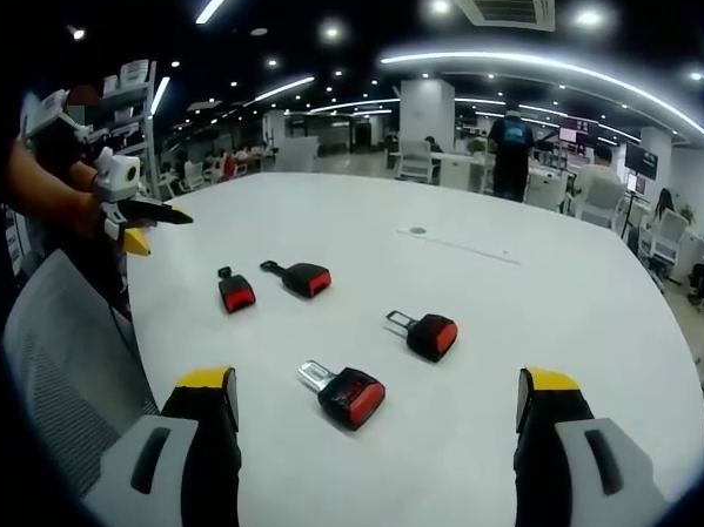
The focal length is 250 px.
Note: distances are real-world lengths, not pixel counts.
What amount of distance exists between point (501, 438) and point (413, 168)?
309.7 centimetres

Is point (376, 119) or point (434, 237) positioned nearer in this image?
point (434, 237)

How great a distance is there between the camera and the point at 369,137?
574.9 centimetres

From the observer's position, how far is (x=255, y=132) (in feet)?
18.901

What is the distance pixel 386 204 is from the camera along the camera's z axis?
2.767ft

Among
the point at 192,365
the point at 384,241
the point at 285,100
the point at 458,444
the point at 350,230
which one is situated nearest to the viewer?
the point at 458,444

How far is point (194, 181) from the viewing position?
3.572 meters

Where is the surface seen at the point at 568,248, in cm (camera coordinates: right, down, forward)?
(61.9, -4.5, 51.3)

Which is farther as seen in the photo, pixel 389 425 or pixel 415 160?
pixel 415 160

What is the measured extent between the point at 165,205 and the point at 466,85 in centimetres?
612.4

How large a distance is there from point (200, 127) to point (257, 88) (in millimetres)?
1864

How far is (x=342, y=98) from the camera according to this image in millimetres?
5486

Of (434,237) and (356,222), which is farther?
(356,222)

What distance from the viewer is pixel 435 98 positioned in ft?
13.788

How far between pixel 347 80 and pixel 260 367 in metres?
6.241

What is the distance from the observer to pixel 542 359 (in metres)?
0.227

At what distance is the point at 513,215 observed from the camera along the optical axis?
0.753 m

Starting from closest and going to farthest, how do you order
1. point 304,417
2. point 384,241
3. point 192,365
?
point 304,417 → point 192,365 → point 384,241

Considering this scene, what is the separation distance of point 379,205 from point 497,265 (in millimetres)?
476

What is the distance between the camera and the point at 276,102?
5.475m

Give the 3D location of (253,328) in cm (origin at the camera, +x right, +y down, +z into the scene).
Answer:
(-13.7, 8.9, 31.7)

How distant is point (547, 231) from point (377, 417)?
78.0cm

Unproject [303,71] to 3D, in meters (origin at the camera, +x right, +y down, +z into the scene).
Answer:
(-1.150, -4.251, 4.208)
